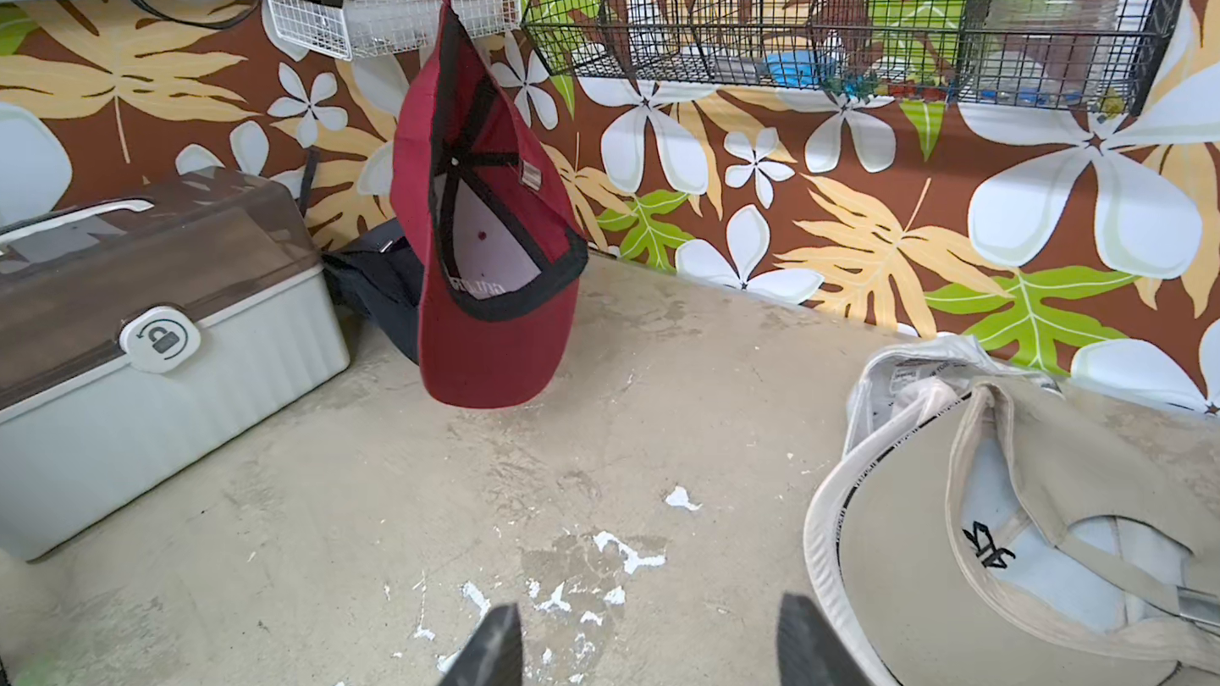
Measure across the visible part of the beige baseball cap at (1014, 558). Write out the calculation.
True size ≈ 23.9 cm
Endpoints: (842, 607), (1202, 505)
Apparent size = √((1202 − 842)² + (607 − 505)²) = 374 px
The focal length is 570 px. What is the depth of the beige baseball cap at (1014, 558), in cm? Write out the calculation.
Distance from the camera = focal length × true size / apparent size = 570 × 23.9 / 374 = 36.4 cm
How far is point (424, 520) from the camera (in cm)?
49.4
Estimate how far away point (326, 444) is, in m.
0.583
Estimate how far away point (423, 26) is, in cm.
67.3
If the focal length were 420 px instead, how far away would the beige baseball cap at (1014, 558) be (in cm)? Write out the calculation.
Distance from the camera = focal length × true size / apparent size = 420 × 23.9 / 374 = 26.8 cm
